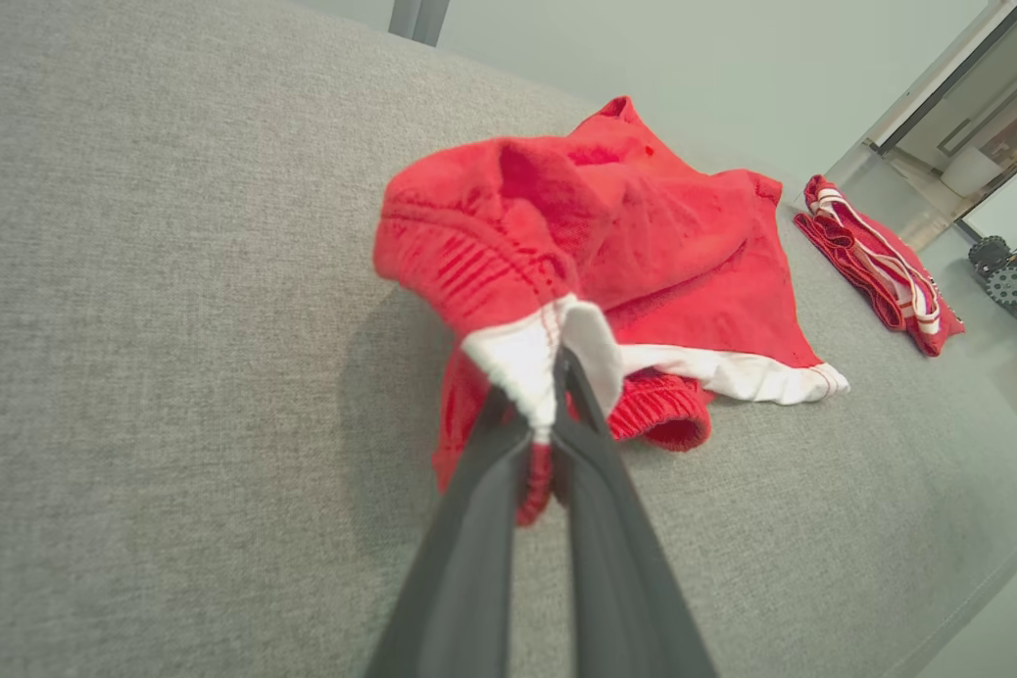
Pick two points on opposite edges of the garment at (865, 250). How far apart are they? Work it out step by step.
True size ≈ 17.5 cm
Endpoints: (807, 185), (944, 339)
Size in pixels = √((944 − 807)² + (339 − 185)²) = 206 px
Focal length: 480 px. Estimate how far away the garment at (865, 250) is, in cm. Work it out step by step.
Depth = focal length × true size / size in pixels = 480 × 17.5 / 206 = 40.8 cm
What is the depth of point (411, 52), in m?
0.30
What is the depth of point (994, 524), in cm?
30.1
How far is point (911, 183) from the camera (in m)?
3.51
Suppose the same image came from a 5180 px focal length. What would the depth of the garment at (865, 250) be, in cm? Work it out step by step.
Depth = focal length × true size / size in pixels = 5180 × 17.5 / 206 = 440.0 cm
